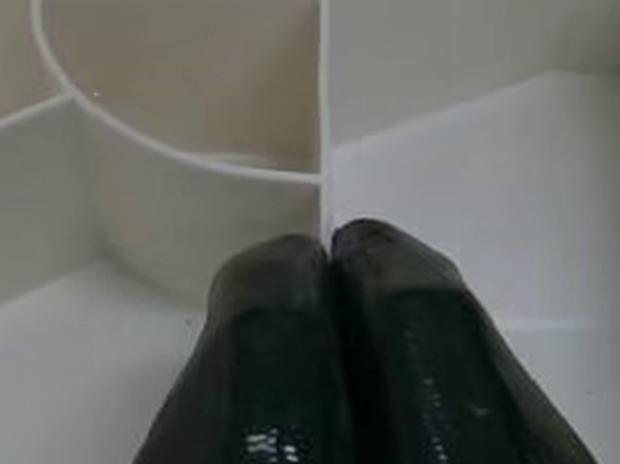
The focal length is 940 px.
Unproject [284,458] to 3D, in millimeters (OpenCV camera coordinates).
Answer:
(-2, 14, 59)

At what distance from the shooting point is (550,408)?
7.2 centimetres

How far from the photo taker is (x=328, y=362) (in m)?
0.07

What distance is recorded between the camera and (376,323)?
0.07 metres

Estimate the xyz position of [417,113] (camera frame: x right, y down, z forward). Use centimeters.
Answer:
(1.7, -1.9, 14.7)

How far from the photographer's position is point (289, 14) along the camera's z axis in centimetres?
12.0

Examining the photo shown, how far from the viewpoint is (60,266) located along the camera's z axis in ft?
0.42

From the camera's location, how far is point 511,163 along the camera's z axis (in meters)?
0.14

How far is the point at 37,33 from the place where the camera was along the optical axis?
0.384 ft

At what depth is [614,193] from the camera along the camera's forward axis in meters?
0.14

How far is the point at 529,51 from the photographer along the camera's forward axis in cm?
14.3
